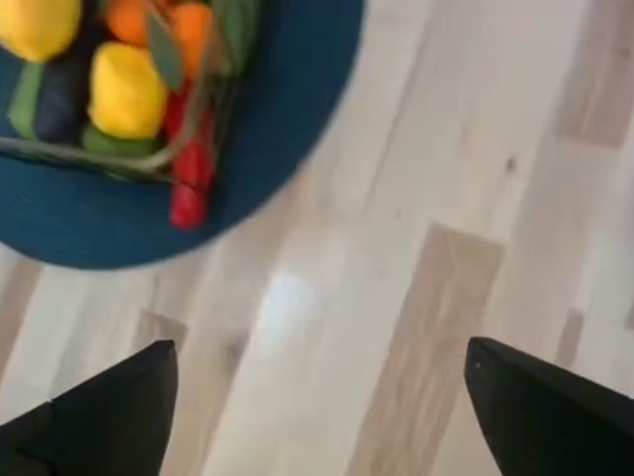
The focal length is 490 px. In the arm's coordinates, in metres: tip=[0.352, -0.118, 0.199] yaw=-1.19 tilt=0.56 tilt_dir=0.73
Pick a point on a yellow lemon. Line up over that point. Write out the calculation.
Yellow lemon: at (35, 24)
Spot straight below the gripper: (364, 364)
Offset right in the image: about -0.185 m
Offset up in the image: about 0.202 m
Image right, in the arm's axes = (cos(yaw), sin(yaw)) = (cos(-1.19), sin(-1.19)) = (0.372, -0.928)
Image up, in the arm's axes = (-sin(yaw), cos(yaw)) = (0.928, 0.372)
Move = offset right * image right + offset up * image up = -0.185 * (0.372, -0.928) + 0.202 * (0.928, 0.372) = (0.119, 0.247) m
Target = tip + move = (0.352, -0.118) + (0.119, 0.247) = (0.471, 0.129) m
Distance to move = sqrt(0.119^2 + 0.247^2) = 0.274 m
Already lined up (within 0.02 m)? 0.274 >= 0.02, so no
